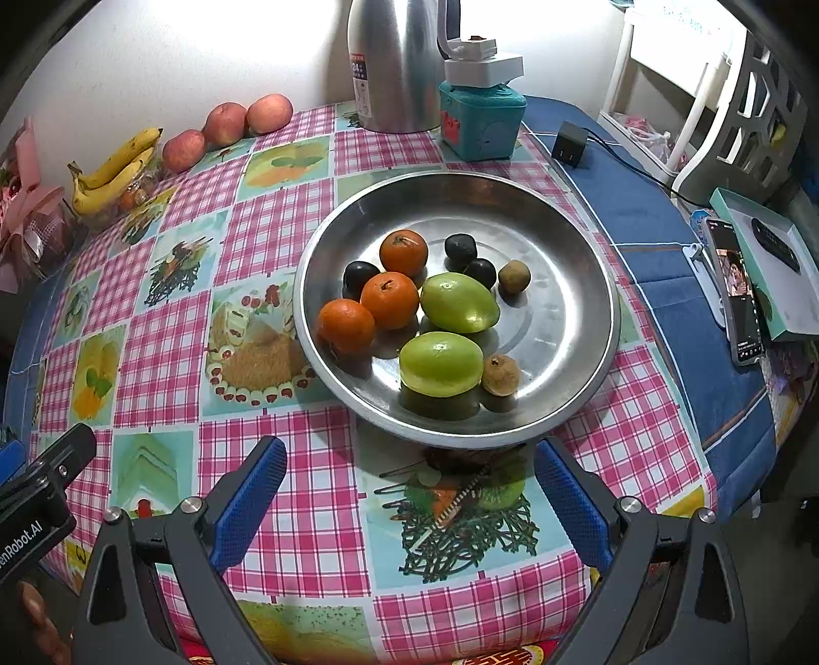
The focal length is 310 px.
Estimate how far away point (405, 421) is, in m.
0.17
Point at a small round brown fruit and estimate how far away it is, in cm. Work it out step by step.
Location: (501, 372)
Edge pixels: (498, 396), (504, 355)
Apparent size = sqrt((504 - 498)^2 + (396 - 355)^2) = 41 px
True size: about 2.5 cm
Depth = focal length * true size / apparent size = 310 * 2.5 / 41 = 18.9 cm
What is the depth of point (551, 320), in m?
0.22
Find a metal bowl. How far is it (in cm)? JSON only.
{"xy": [558, 329], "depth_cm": 21.2}
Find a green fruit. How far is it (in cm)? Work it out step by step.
Location: (456, 301)
Edge pixels: (421, 290), (498, 318)
Apparent size = sqrt((498 - 421)^2 + (318 - 290)^2) = 82 px
True size: about 5.3 cm
Depth = focal length * true size / apparent size = 310 * 5.3 / 82 = 20.0 cm
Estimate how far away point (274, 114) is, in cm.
33.3
